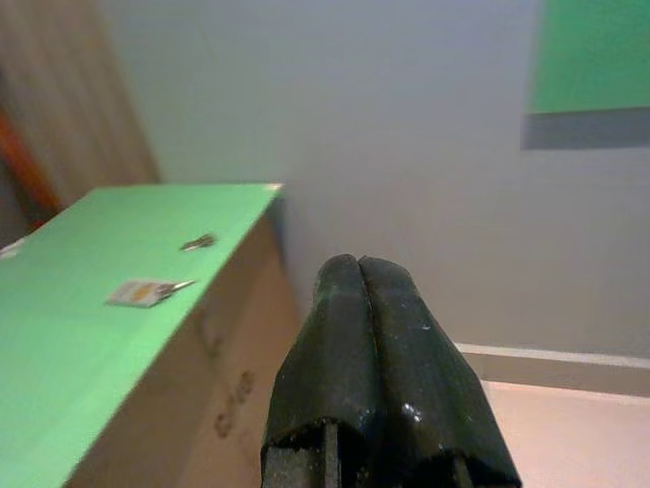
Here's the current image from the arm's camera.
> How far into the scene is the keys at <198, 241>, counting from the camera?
63.2cm
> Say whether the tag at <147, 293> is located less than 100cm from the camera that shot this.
yes
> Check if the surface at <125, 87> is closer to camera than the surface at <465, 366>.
no
